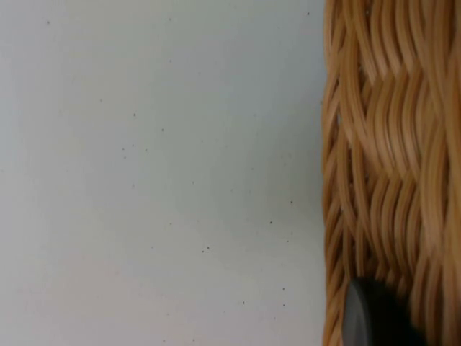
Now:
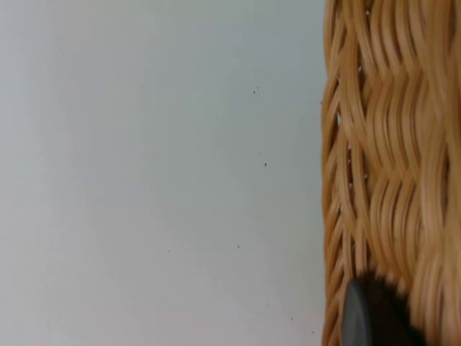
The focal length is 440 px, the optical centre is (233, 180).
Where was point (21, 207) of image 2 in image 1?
out of view
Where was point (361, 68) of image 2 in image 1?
moved
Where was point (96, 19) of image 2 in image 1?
out of view
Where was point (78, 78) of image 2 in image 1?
out of view
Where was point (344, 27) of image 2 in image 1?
moved
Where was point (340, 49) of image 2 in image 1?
moved
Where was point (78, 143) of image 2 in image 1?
out of view
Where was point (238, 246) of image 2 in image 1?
[43, 23]
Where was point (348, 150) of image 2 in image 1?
moved
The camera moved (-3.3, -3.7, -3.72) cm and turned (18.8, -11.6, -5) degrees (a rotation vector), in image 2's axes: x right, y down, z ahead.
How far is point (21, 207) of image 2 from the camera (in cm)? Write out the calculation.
Same point in image 1: out of view, so can't triangulate
Estimated depth ≈ 19.9 cm
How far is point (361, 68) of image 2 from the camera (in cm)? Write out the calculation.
Same point in image 1: it moved, so can't triangulate
Estimated depth ≈ 11.8 cm
